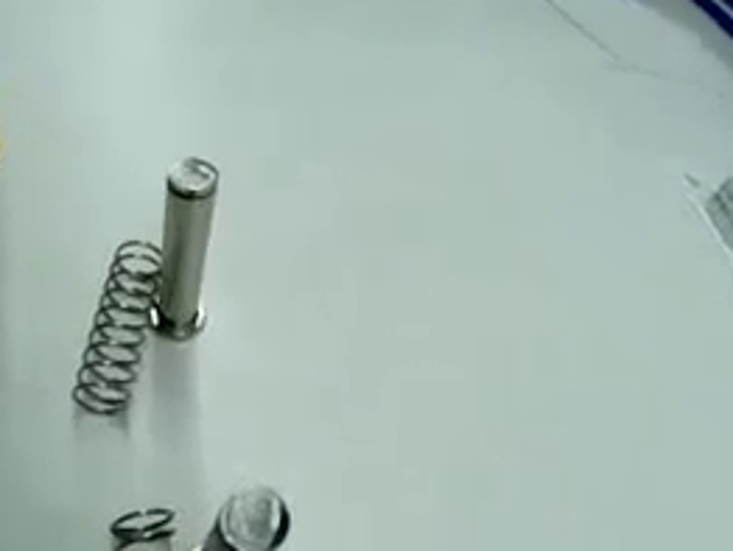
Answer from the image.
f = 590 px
Give the depth of pixel (493, 116) relative to the camera. Answer: Pixel (493, 116) appears at a camera distance of 31.5 centimetres.
Can you estimate how far pixel (401, 490) is from pixel (300, 250)? Answer: Between pixel (300, 250) and pixel (401, 490), the distance is 8.6 centimetres.
distance from camera to pixel (401, 404)? Answer: The range from the camera to pixel (401, 404) is 17.5 centimetres.
distance camera pixel (650, 365) Answer: Pixel (650, 365) sits 23.5 centimetres from the camera.
Checking: how far is pixel (300, 250) from my camera right now? Answer: Pixel (300, 250) sits 20.1 centimetres from the camera.
Could you figure out which of pixel (370, 99) and pixel (479, 392) is farther away? Answer: As for pixel (370, 99) and pixel (479, 392), the farther away is pixel (370, 99).
In this picture, how far from the camera is pixel (401, 490)? Answer: Pixel (401, 490) appears at a camera distance of 15.7 centimetres.
